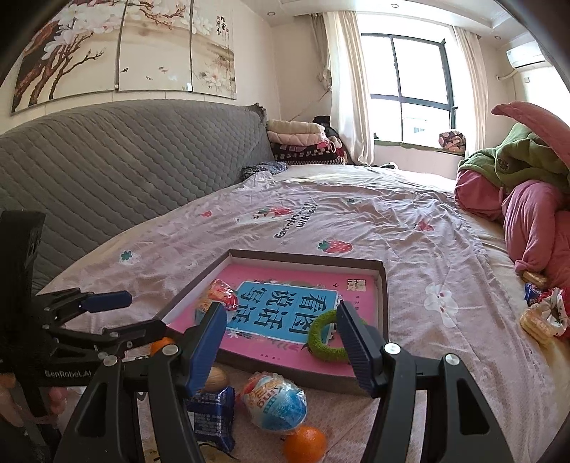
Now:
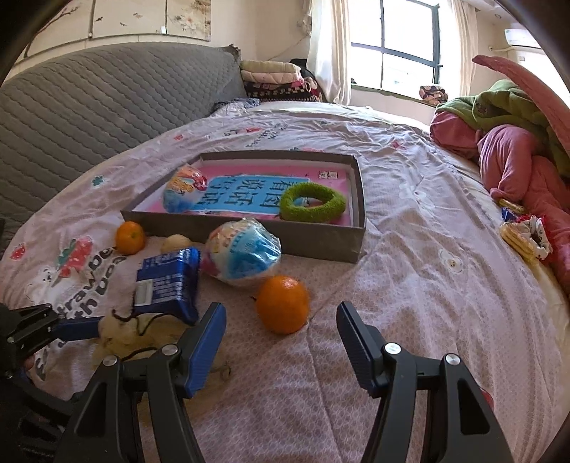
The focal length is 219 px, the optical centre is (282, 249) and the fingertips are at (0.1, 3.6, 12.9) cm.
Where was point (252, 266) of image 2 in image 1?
[281, 427]
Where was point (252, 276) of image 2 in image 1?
[281, 431]
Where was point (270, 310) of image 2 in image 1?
[295, 454]
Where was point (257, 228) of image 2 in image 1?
[287, 390]
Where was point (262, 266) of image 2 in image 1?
[289, 426]
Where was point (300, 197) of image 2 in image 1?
[328, 324]
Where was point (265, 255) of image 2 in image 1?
[293, 417]
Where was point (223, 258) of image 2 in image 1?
[257, 415]
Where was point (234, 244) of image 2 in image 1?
[267, 407]
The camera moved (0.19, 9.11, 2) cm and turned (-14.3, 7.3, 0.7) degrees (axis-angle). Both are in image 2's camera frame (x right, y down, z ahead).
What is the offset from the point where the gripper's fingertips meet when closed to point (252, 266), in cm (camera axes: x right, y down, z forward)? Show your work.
In image 1: (281, 427)
Lens distortion: too large to triangulate
Depth by eye ≈ 14.0 cm
Right of the camera = (x − centre x) × depth / focal length = (252 − 282) × 14.0 / 219 = -1.9 cm
Down from the camera = (y − centre y) × depth / focal length = (266 − 249) × 14.0 / 219 = 1.1 cm
From the fingertips = (right, down, depth) − fingertips = (-1.9, 1.1, 14.0) − (0.1, 3.6, 12.9) = (-2.0, -2.5, 1.1) cm
Between the fingers? no
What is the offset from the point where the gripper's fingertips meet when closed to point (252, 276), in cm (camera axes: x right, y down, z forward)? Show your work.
In image 1: (281, 431)
Lens distortion: too large to triangulate
Depth by eye ≈ 14.1 cm
Right of the camera = (x − centre x) × depth / focal length = (252 − 282) × 14.1 / 219 = -1.9 cm
Down from the camera = (y − centre y) × depth / focal length = (276 − 249) × 14.1 / 219 = 1.7 cm
From the fingertips = (right, down, depth) − fingertips = (-1.9, 1.7, 14.1) − (0.1, 3.6, 12.9) = (-2.0, -1.9, 1.2) cm
Between the fingers? no
